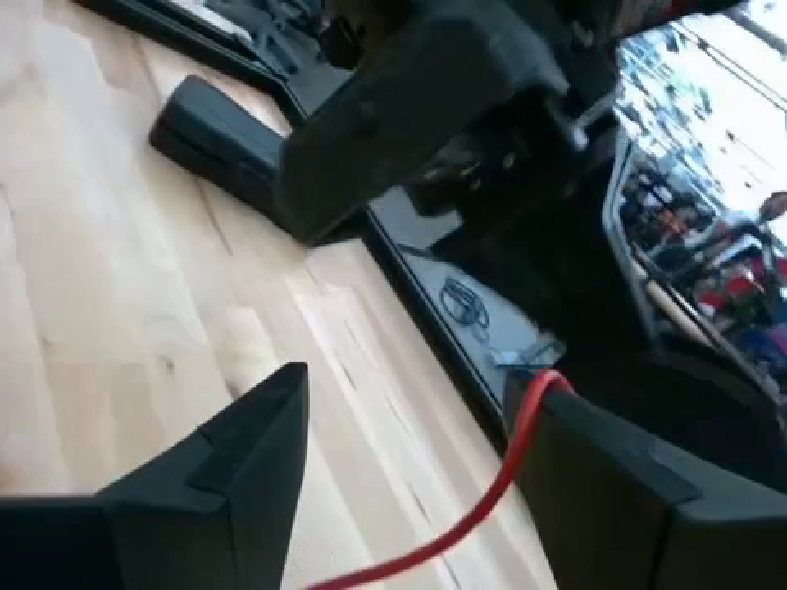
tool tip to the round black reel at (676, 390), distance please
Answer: Measured from the fingertips, the round black reel at (676, 390) is 83 mm away.
